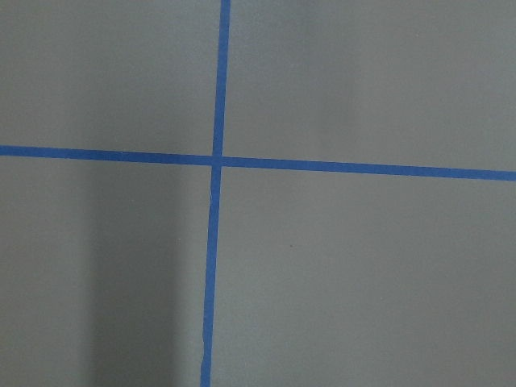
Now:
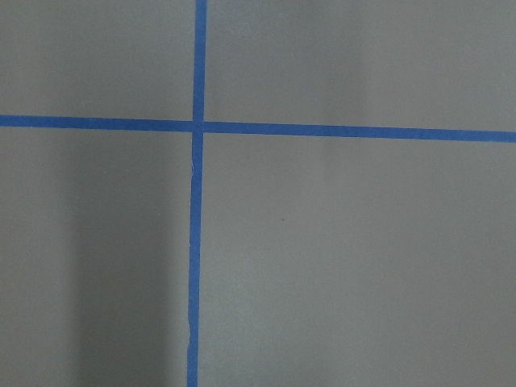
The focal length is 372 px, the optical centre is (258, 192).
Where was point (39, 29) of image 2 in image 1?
[79, 73]
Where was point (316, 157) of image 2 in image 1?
[322, 190]
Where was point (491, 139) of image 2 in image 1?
[479, 177]
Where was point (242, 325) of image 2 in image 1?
[252, 343]
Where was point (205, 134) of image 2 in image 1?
[223, 167]
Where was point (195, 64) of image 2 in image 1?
[216, 106]
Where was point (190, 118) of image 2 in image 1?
[210, 154]
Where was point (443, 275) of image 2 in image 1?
[436, 300]
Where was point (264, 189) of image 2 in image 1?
[274, 218]
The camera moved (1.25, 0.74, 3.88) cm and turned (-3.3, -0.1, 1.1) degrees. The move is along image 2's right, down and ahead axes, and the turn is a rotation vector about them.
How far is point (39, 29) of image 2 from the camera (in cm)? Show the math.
Same point in image 1: (79, 73)
Lens distortion: small
Corrected for the turn = (79, 73) rotated by (3.3, 0.1, -1.1) degrees = (74, 53)
Disparity in x = 74 - 39 = 35 px
Pixels from centre = 74 - 258 = -184 px
Depth = (focal length × move right - pixels from centre × move ahead) / disparity = (372 × 1.25 - (-184) × 3.88) / 35 = (465 - (-713.92)) / 35 = 1178.92 / 35 = 33.7 cm
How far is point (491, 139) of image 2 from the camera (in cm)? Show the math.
Same point in image 1: (479, 177)
Lens distortion: small
Corrected for the turn = (479, 177) rotated by (3.3, 0.1, -1.1) degrees = (480, 151)
Disparity in y = 151 - 139 = 12 px
Pixels from centre = 151 - 192 = -41 px
Depth = (focal length × move down - pixels from centre × move ahead) / disparity = (372 × 0.74 - (-41) × 3.88) / 12 = (275.28 - (-159.08)) / 12 = 434.36 / 12 = 36.2 cm
